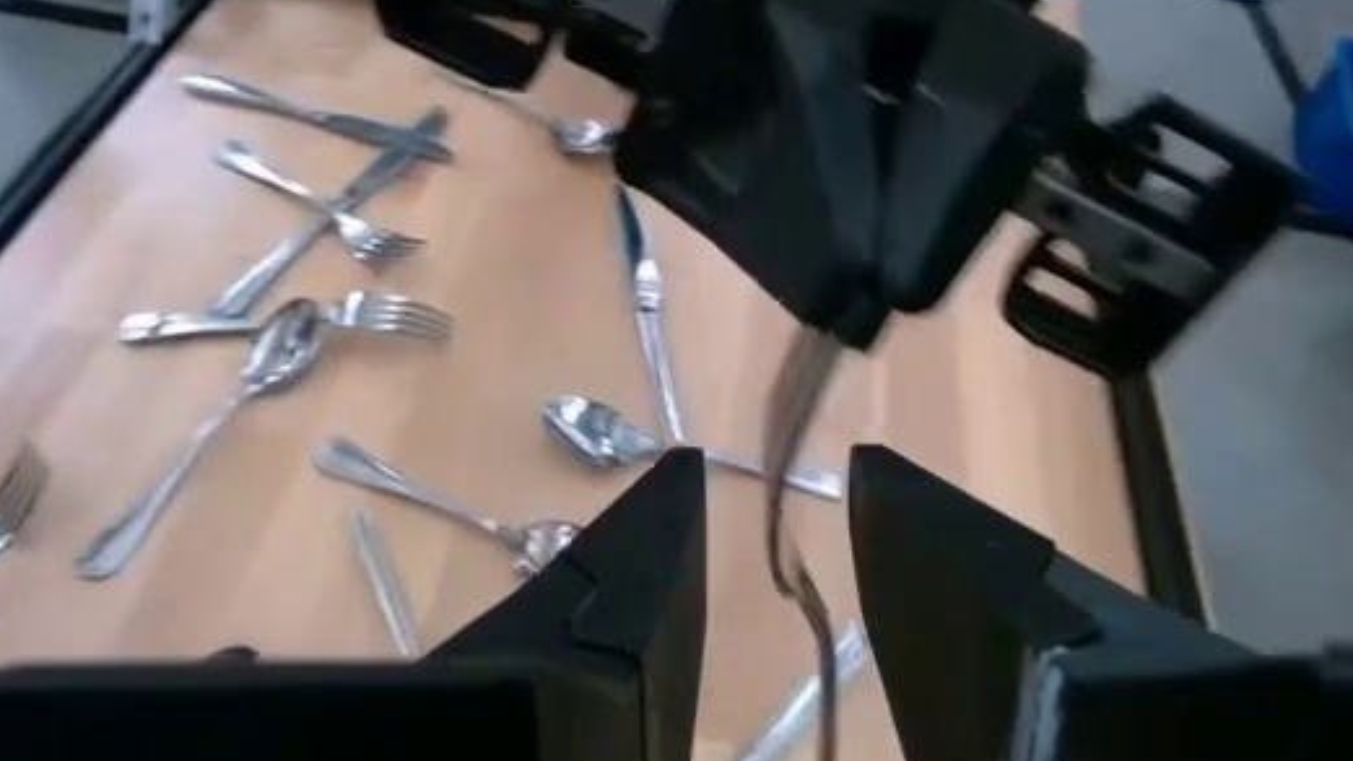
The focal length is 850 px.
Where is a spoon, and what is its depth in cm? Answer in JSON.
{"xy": [284, 354], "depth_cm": 48.7}
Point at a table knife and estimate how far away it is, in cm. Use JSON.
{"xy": [237, 299], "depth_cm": 51.8}
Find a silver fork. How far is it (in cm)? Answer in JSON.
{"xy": [370, 312], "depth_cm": 51.1}
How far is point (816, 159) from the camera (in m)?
0.125
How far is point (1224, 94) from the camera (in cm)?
236.0
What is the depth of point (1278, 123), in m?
2.309
